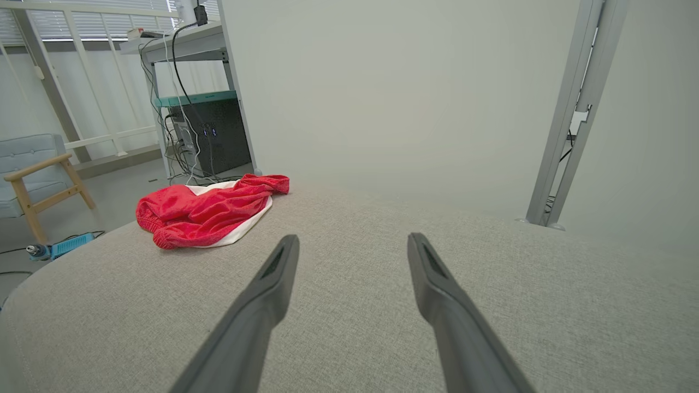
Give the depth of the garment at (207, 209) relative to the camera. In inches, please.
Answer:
14.9 inches
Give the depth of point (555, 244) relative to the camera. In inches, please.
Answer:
13.1 inches
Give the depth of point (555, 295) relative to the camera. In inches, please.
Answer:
9.8 inches
